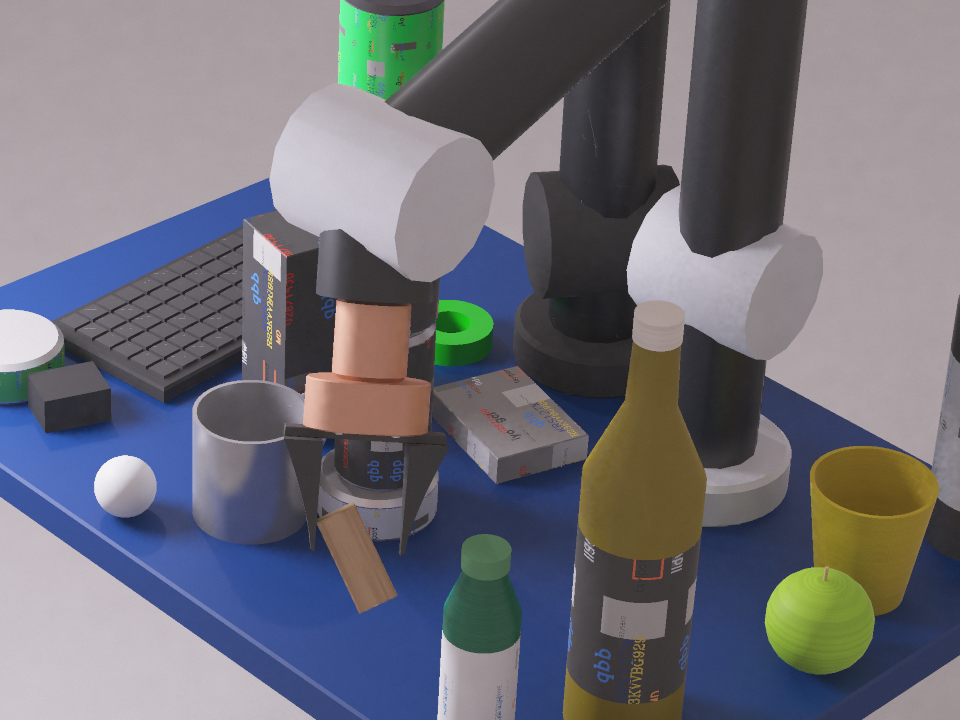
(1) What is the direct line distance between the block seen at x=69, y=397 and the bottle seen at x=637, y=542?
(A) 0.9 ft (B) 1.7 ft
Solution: (B)
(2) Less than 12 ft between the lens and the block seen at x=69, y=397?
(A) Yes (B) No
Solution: (A)
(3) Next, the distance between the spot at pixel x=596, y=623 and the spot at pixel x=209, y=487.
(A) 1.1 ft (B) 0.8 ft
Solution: (A)
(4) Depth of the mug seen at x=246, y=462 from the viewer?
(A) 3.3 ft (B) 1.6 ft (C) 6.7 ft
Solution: (C)
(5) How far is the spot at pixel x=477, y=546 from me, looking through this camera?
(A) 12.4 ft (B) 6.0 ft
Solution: (B)
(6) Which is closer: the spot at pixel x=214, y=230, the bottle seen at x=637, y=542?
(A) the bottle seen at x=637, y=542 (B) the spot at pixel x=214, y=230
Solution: (A)
